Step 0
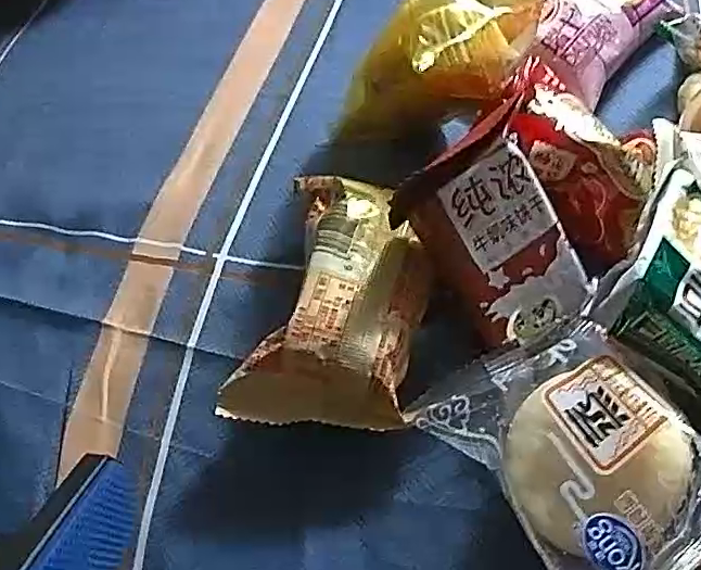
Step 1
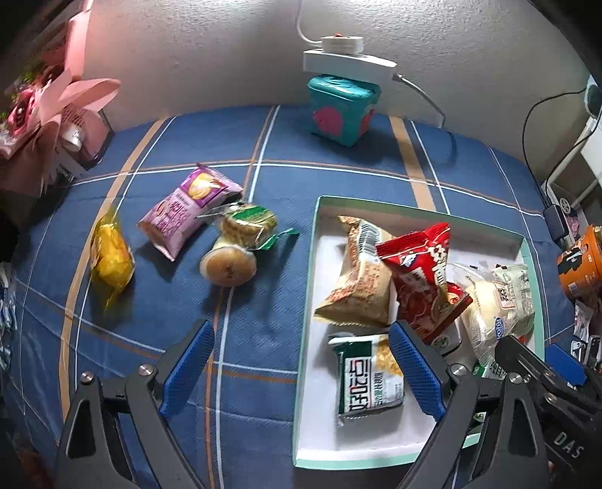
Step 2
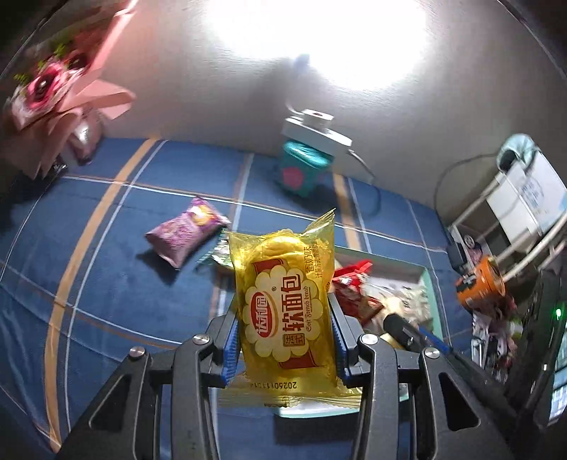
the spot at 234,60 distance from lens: 27.2 cm
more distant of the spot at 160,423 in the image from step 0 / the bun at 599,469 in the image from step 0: the spot at 160,423 in the image from step 0
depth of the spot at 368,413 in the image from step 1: 14.0 cm
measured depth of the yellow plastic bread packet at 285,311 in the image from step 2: 8.6 cm
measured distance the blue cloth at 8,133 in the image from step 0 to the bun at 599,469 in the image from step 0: 35.6 cm
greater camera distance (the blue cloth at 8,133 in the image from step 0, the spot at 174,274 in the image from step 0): the blue cloth at 8,133 in the image from step 0
